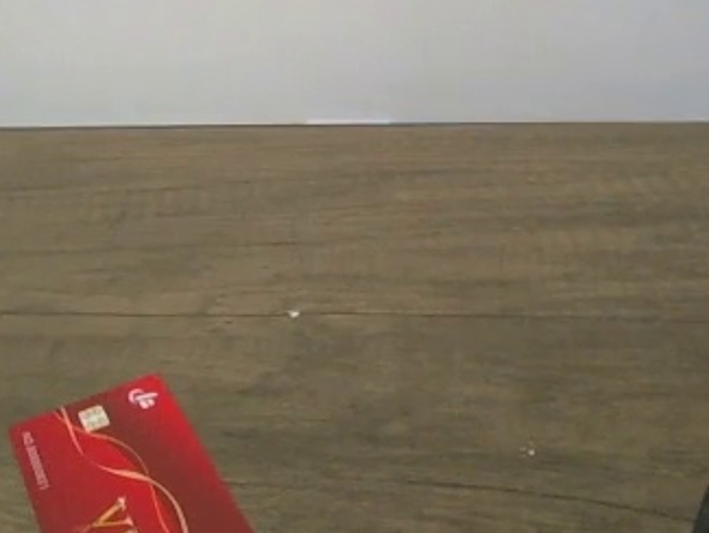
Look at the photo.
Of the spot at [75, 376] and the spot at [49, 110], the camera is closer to the spot at [75, 376].
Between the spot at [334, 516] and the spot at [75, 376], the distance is 111 mm.
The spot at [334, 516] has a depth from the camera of 251 mm.
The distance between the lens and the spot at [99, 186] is 415 mm.
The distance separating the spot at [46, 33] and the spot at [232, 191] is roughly 169 mm.
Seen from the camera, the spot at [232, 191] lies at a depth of 409 mm.
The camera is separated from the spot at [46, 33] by 477 mm.
